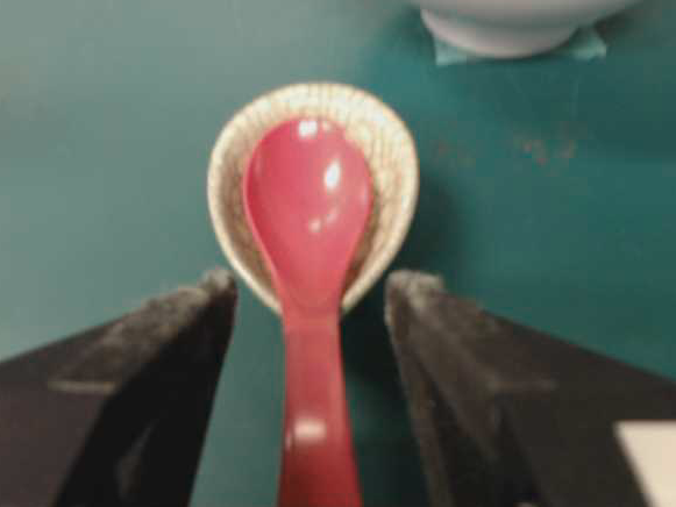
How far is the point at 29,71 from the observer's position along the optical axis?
0.31m

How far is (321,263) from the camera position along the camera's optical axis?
0.702ft

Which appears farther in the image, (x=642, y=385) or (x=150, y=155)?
(x=150, y=155)

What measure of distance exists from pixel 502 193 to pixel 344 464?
0.421ft

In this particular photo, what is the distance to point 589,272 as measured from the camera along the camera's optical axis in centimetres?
23.4

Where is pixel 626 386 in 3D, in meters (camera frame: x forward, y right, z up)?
(0.092, 0.035, -0.016)

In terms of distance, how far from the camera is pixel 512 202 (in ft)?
0.83

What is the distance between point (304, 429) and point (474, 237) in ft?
0.34

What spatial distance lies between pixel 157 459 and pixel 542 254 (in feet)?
0.51

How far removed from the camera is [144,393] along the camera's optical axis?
101 millimetres

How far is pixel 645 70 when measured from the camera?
293 millimetres

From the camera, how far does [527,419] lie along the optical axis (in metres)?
0.09

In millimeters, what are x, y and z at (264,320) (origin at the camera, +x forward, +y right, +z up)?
(227, -22, -20)

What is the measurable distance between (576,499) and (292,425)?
9.3cm

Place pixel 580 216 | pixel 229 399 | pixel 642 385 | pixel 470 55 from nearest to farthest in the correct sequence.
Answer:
pixel 642 385 → pixel 229 399 → pixel 580 216 → pixel 470 55

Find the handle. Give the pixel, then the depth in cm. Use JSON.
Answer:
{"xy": [317, 413], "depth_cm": 16.6}

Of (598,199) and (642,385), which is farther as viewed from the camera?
(598,199)

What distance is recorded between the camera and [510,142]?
0.888 feet
